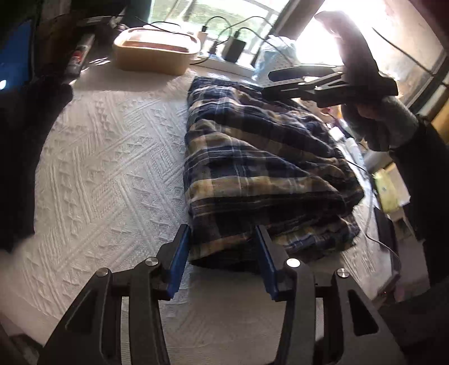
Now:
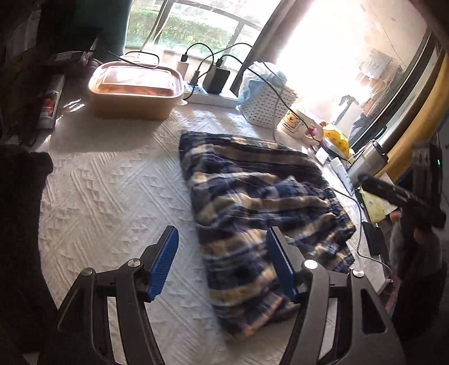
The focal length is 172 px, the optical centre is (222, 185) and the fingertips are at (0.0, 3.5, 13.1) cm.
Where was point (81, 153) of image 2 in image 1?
[99, 91]
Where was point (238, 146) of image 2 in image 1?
[243, 89]
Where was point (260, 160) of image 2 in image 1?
[263, 107]
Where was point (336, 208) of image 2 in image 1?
[344, 169]
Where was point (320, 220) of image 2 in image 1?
[325, 173]
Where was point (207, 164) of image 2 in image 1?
[208, 99]
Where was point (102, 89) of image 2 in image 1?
[126, 45]
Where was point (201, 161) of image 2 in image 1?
[202, 96]
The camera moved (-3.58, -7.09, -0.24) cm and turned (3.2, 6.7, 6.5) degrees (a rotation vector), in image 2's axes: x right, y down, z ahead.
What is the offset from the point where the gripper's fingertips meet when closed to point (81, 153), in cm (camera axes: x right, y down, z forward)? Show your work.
Match in image 1: (99, 91)
Lens distortion: too large to triangulate
Depth ≈ 17.7 cm
Right of the camera ≈ -19.7 cm
Down from the camera ≈ -4.5 cm
From the fingertips = (right, down, depth) - fingertips = (-19.7, -4.5, 17.7) - (0.0, 3.5, 13.1) = (-19.7, -8.0, 4.6) cm
Is that point where the fingertips would close? no
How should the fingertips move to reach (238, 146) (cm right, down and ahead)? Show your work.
Match in image 1: (243, 89)
Lens distortion: too large to triangulate
Depth ≈ 22.7 cm
Right of the camera ≈ 2.2 cm
Down from the camera ≈ -5.4 cm
From the fingertips = (right, down, depth) - fingertips = (2.2, -5.4, 22.7) - (0.0, 3.5, 13.1) = (2.2, -8.9, 9.6) cm
Is that point where the fingertips would close? no
